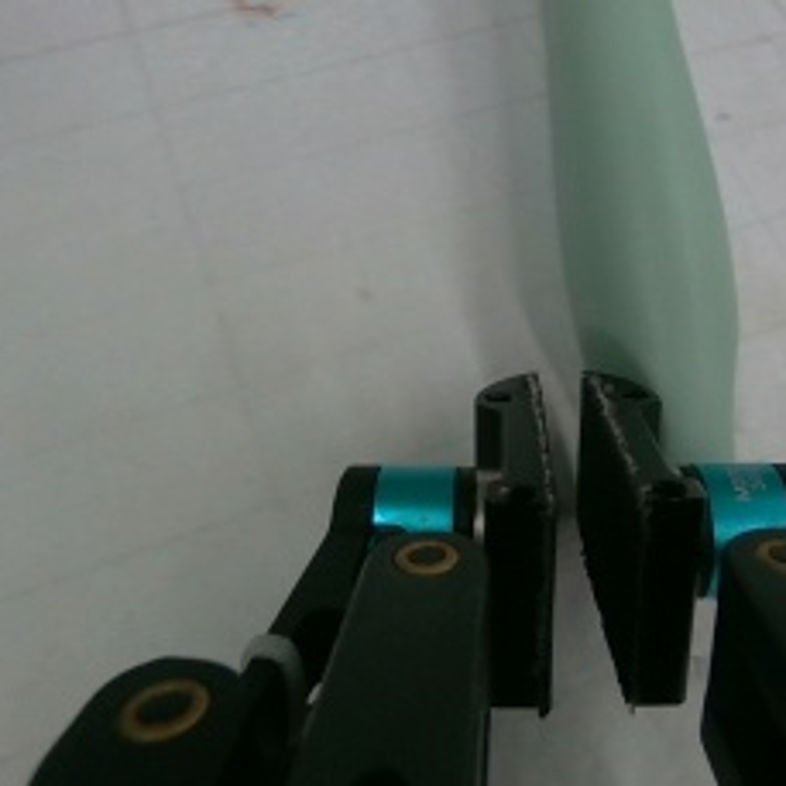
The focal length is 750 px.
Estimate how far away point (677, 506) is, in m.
0.070
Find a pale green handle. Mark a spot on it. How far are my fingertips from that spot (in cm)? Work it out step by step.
Where the fingertips would meet: at (542, 454), depth ≈ 11.2 cm
Pale green handle: at (643, 221), depth ≈ 10.9 cm
Forward = object depth - fingertip depth = 10.9 - 11.2 = -0.3 cm
Right of the fingertips ≈ 1.4 cm
Down from the fingertips ≈ -3.4 cm
Distance = √(forward² + right² + down²) = √((-0.3)² + 1.4² + (-3.4)²) = 3.7 cm
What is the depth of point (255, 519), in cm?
10.9
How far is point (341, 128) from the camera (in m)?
0.136
